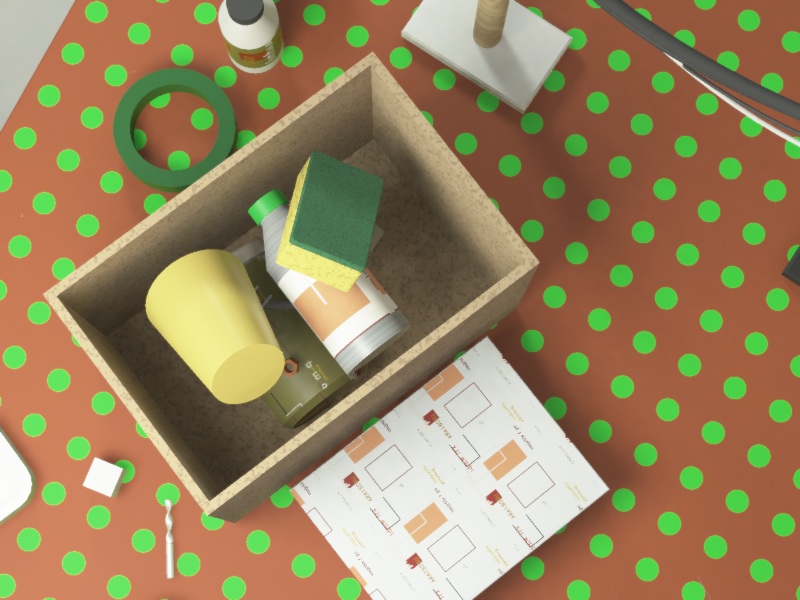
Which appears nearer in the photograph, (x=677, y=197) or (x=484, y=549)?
(x=484, y=549)

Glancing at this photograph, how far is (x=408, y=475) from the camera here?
1340 millimetres

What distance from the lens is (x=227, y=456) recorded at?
1.399 m

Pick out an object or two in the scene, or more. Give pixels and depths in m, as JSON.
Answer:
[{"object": "bottle", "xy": [327, 306], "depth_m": 1.244}, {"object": "sponge", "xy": [330, 221], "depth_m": 1.218}]

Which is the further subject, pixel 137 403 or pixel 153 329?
pixel 153 329

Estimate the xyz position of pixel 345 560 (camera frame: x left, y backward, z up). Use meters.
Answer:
(0.044, -1.329, -0.208)

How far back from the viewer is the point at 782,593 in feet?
4.553

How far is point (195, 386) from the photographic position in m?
1.408

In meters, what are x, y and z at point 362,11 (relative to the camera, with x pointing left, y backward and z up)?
(0.033, -1.464, 0.254)

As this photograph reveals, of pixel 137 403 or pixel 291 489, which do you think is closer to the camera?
pixel 137 403

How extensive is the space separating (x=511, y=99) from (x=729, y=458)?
359mm

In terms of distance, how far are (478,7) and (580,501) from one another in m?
0.412

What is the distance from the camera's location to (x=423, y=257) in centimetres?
142.7

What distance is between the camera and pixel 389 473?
1340 mm

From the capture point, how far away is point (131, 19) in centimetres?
146.2

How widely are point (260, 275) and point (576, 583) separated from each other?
36.9 cm

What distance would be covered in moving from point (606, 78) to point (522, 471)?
0.362 m

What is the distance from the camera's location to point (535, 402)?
1350mm
